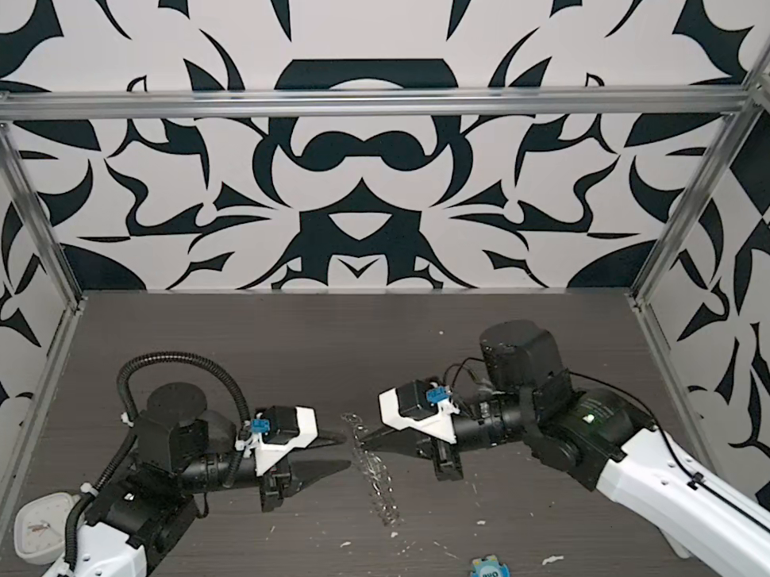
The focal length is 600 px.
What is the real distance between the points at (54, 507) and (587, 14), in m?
1.060
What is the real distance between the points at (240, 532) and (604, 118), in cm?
88.6
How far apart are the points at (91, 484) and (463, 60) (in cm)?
78.8
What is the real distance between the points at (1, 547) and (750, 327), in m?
1.222
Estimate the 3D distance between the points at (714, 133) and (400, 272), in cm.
58.4
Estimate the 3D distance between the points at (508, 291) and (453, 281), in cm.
11.4
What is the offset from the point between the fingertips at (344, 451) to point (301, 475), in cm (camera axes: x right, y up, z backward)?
-4.7, -1.7, 5.4
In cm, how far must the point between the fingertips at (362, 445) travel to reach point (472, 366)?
15.1
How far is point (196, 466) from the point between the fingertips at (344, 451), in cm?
16.7
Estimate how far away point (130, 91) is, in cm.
94.4
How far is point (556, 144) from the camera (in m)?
1.027
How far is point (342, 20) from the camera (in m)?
0.870
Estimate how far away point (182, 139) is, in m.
1.010
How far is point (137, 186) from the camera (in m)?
1.084
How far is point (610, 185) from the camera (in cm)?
108.8
